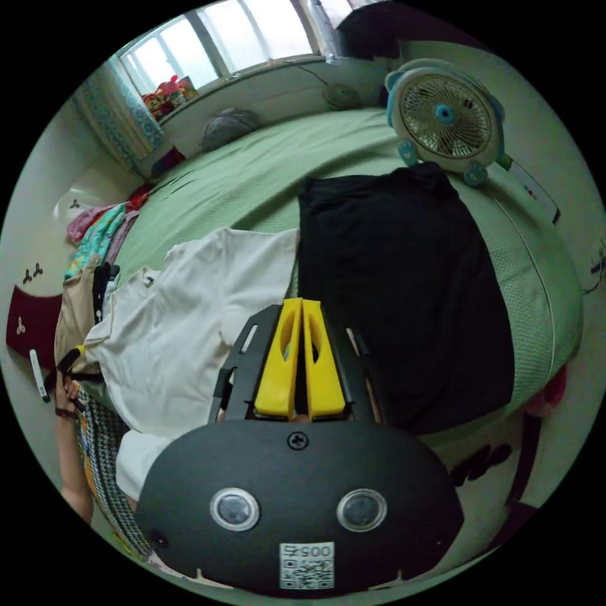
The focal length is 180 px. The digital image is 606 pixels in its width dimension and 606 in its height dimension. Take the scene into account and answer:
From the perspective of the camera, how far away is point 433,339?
17.8 centimetres

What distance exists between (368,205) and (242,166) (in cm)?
56.9

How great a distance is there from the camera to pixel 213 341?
9.61 inches

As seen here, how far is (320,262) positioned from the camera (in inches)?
9.53

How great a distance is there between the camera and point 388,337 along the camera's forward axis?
189 millimetres

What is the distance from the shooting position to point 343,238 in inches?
9.68

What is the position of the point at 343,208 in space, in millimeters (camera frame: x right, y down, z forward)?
(64, -165, 266)

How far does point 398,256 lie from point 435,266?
0.186ft

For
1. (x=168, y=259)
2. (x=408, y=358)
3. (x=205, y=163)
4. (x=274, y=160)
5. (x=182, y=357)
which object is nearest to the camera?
(x=408, y=358)

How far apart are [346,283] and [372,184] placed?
0.218m

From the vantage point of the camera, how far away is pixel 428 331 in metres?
0.182

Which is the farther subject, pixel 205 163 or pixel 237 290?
pixel 205 163

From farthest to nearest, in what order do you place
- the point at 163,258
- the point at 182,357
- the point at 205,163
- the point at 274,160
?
the point at 205,163 > the point at 274,160 > the point at 163,258 > the point at 182,357

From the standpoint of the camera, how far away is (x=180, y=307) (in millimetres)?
298

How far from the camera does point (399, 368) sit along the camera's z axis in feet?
0.572

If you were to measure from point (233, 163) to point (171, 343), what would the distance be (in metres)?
0.765

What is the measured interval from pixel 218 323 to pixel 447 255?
36.6cm

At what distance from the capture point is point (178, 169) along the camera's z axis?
901 mm

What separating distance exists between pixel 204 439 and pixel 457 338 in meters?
0.261

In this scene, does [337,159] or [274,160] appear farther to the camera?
[274,160]

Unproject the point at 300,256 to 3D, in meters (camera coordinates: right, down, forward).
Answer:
(-0.007, -0.077, 0.264)

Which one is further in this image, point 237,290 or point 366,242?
point 237,290

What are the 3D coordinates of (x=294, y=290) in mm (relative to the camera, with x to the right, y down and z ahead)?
(-16, -24, 253)
